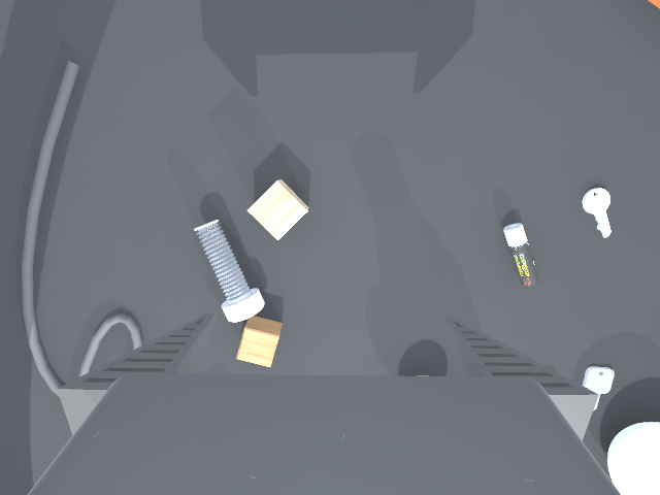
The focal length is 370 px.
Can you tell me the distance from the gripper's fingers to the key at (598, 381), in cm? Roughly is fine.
30 cm

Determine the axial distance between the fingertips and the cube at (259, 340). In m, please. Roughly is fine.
0.09 m

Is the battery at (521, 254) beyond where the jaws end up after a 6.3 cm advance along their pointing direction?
yes

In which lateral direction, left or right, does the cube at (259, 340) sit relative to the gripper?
left

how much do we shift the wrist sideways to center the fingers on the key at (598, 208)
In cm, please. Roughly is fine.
22 cm right

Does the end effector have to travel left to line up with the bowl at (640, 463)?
no

